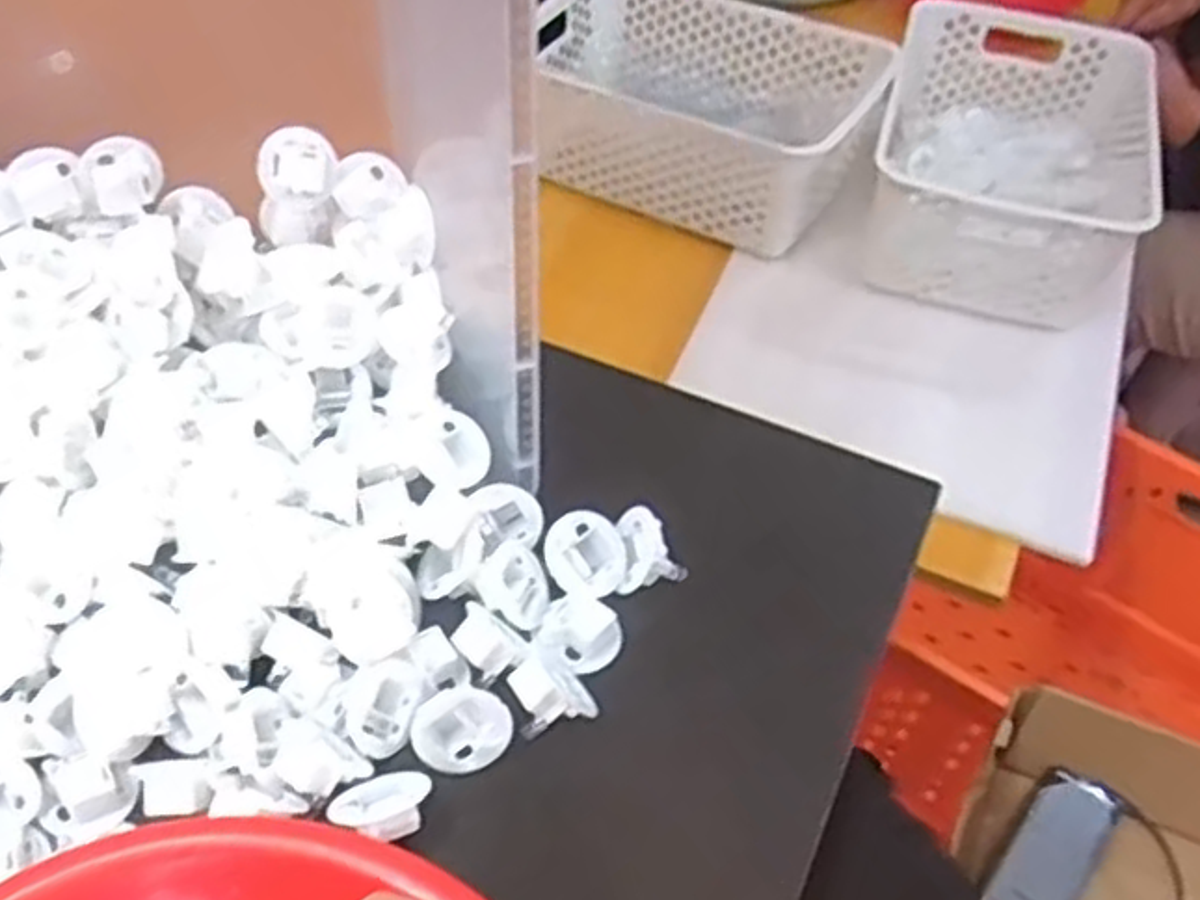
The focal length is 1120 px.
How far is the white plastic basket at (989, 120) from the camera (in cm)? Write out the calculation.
Edge pixels: (1050, 16), (991, 319)
Physical span ≈ 27.0 cm
Apparent span = √((1050 − 991)² + (319 − 16)²) = 309 px
Depth = focal length × physical span ÷ apparent span = 1120 × 27.0 ÷ 309 = 97.9 cm
